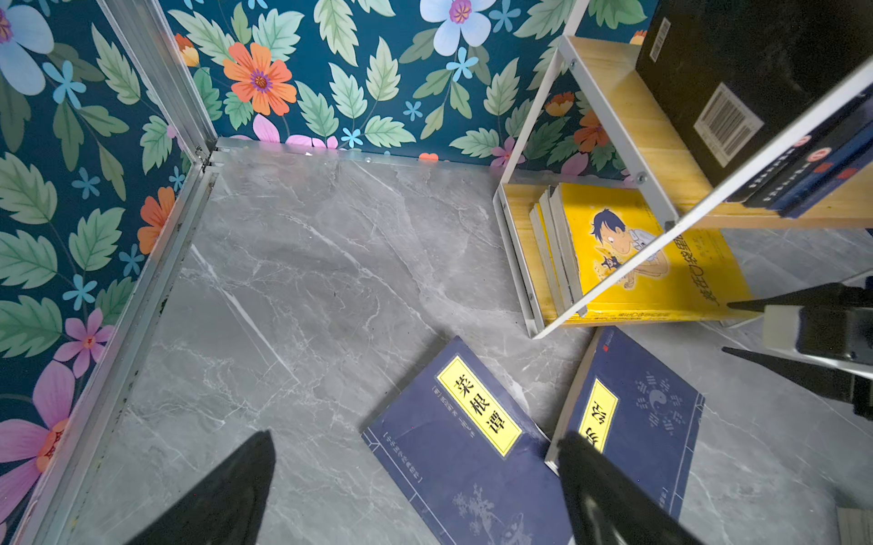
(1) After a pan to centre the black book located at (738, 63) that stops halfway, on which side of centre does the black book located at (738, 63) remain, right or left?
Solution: right
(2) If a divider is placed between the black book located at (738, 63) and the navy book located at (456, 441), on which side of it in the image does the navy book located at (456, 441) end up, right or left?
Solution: left
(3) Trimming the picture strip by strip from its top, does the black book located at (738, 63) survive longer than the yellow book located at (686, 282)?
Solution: no
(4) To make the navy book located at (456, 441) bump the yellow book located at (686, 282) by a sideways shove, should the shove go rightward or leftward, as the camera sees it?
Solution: rightward
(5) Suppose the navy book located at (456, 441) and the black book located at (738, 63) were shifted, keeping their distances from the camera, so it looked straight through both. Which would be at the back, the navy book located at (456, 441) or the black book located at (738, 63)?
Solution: the navy book
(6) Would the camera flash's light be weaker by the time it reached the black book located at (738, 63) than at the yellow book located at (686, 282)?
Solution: no
